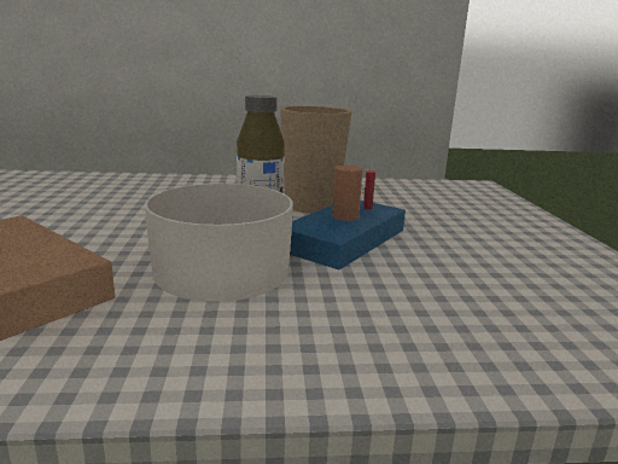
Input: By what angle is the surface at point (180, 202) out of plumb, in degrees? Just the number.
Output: 1
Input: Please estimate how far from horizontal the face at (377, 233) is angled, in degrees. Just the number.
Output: 89
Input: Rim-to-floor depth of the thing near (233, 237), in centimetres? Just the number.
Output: 5.9
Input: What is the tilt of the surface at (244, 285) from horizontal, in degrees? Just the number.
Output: 87
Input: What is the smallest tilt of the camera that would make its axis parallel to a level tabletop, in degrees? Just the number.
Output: 20
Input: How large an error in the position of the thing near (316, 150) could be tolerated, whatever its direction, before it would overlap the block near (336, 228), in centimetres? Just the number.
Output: 2.5
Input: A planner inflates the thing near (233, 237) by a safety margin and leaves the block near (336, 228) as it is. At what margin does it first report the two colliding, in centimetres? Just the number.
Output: 0.8
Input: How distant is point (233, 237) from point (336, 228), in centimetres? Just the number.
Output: 13.6
